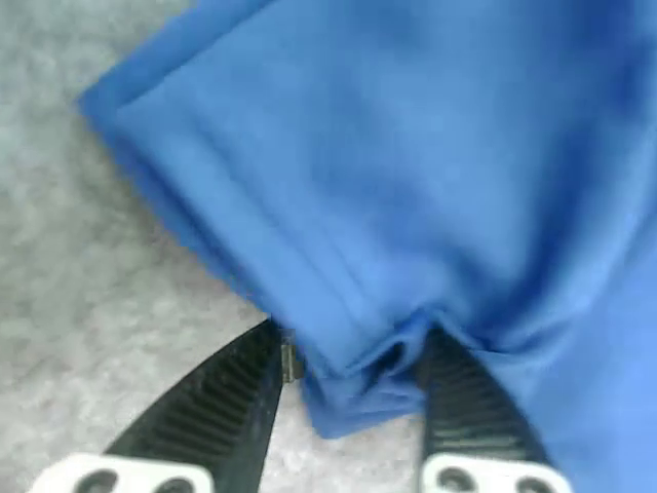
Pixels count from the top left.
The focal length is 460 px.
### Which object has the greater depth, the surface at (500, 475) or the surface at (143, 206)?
The surface at (143, 206)

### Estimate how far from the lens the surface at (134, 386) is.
About 12.9 cm

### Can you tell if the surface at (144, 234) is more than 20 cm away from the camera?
No

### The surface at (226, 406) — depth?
About 9.3 cm

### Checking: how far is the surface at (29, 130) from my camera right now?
About 9.8 cm

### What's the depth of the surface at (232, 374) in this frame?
About 10.2 cm

